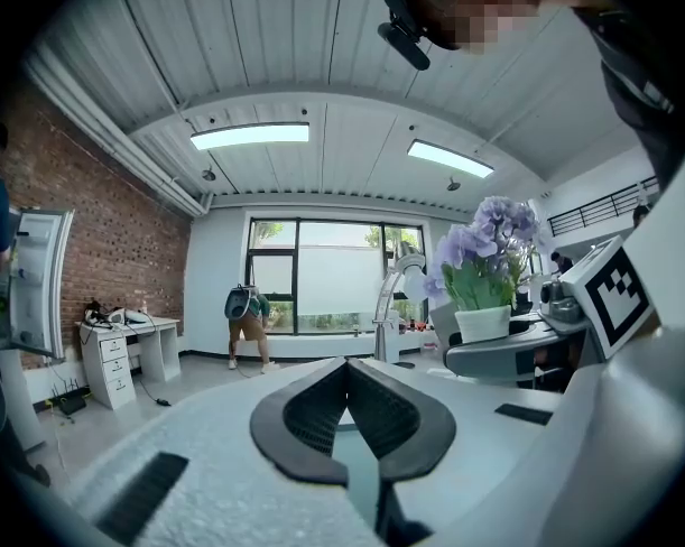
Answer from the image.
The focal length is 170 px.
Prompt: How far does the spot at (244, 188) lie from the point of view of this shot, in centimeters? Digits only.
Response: 251.2

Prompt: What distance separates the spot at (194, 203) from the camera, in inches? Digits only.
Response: 81.1

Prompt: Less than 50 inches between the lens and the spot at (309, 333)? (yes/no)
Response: no

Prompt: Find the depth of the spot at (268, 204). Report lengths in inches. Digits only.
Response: 106.4

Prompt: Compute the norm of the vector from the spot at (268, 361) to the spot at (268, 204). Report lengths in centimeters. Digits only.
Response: 254.6

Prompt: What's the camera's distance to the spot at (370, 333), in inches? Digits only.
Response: 114.8

